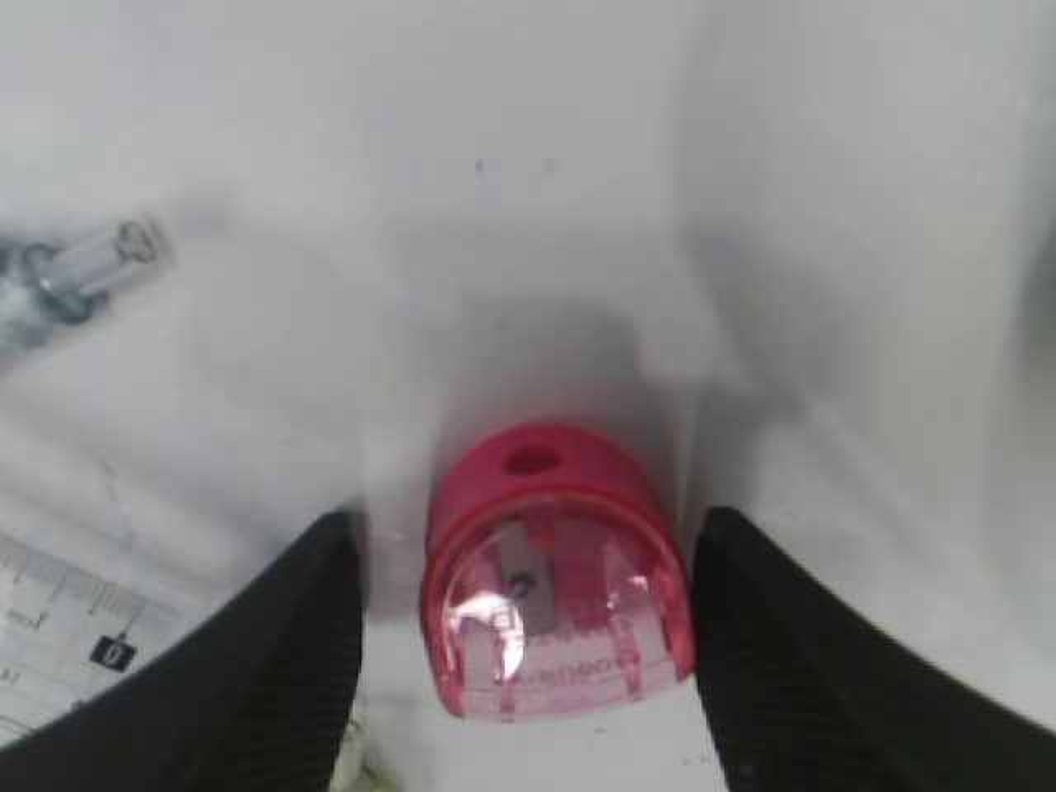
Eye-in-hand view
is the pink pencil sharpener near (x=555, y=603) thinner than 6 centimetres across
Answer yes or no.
Yes.
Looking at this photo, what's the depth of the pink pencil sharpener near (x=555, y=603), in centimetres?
Maybe 10.0 centimetres.
